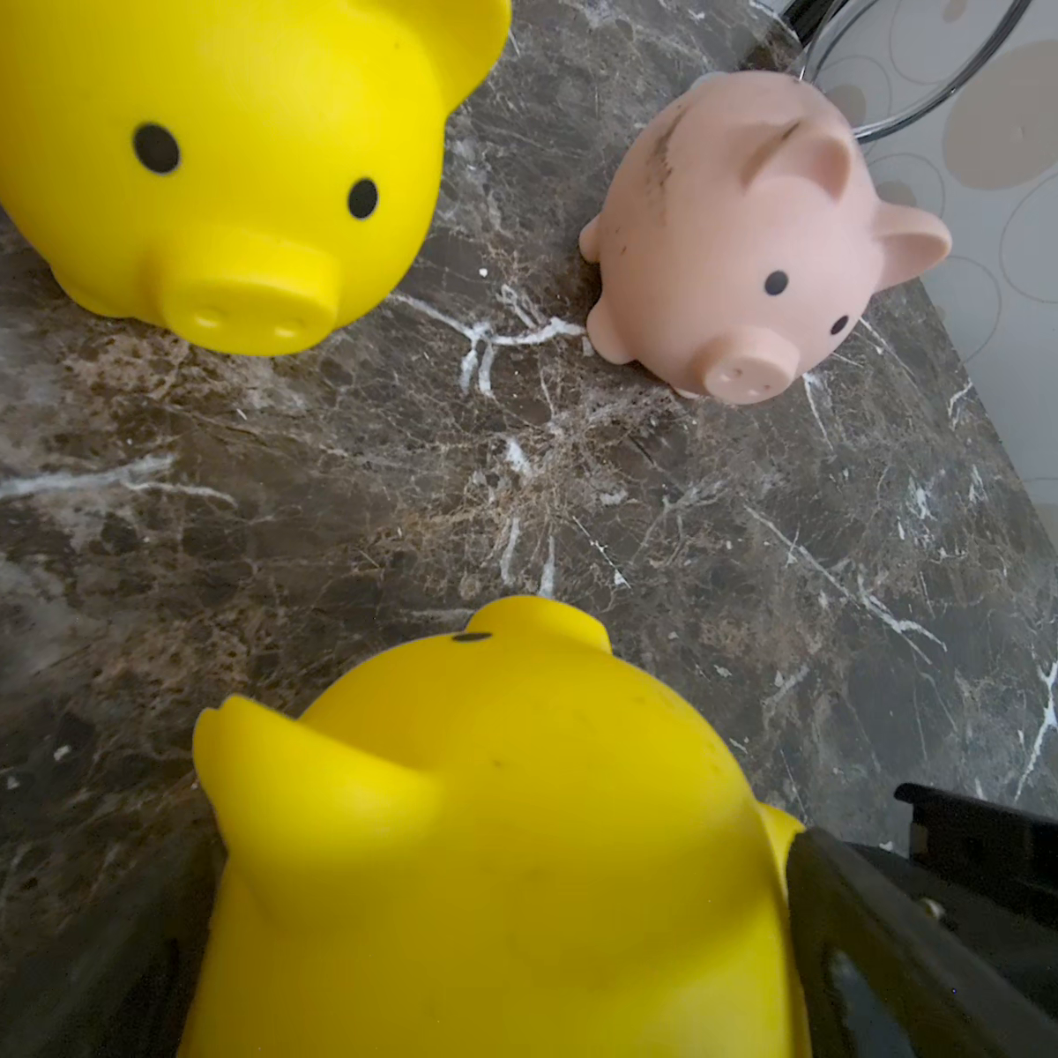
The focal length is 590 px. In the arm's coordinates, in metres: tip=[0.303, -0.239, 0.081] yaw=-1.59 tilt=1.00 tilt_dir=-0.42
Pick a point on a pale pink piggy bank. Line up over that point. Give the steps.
Pale pink piggy bank: pixel (746, 240)
Spot straight below the gripper: (496, 863)
Offset right in the picture ≈ 0.091 m
Offset up in the picture ≈ 0.170 m
Picture right, in the arm's axes = (cos(yaw), sin(yaw)) = (cos(-1.59), sin(-1.59)) = (-0.019, -1.000)
Picture up, in the arm's axes = (-sin(yaw), cos(yaw)) = (1.000, -0.019)
Move = offset right · picture right + offset up · picture up = 0.091 · (-0.019, -1.000) + 0.170 · (1.000, -0.019) = (0.168, -0.094) m
Target = tip + move = (0.303, -0.239) + (0.168, -0.094) = (0.471, -0.333) m
Length of the move = √(0.168² + (-0.094)²) = 0.193 m
Lined up already (within 0.02 m)? 0.193 ≥ 0.02, so no
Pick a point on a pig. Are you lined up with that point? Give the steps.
Pig: pixel (212, 145)
Spot straight below the gripper: (496, 863)
Offset right in the picture ≈ -0.062 m
Offset up in the picture ≈ 0.107 m
Picture right, in the arm's axes = (cos(yaw), sin(yaw)) = (cos(-1.59), sin(-1.59)) = (-0.019, -1.000)
Picture up, in the arm's axes = (-sin(yaw), cos(yaw)) = (1.000, -0.019)
Move = offset right · picture right + offset up · picture up = -0.062 · (-0.019, -1.000) + 0.107 · (1.000, -0.019) = (0.108, 0.060) m
Target = tip + move = (0.303, -0.239) + (0.108, 0.060) = (0.411, -0.179) m
Length of the move = √(0.108² + 0.060²) = 0.124 m
Lined up (within 0.02 m)? 0.124 ≥ 0.02, so no
